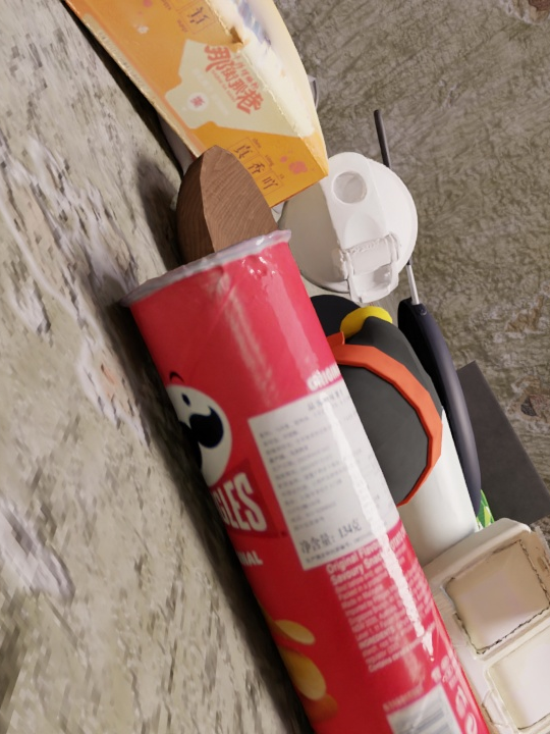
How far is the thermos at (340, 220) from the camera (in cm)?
72.0
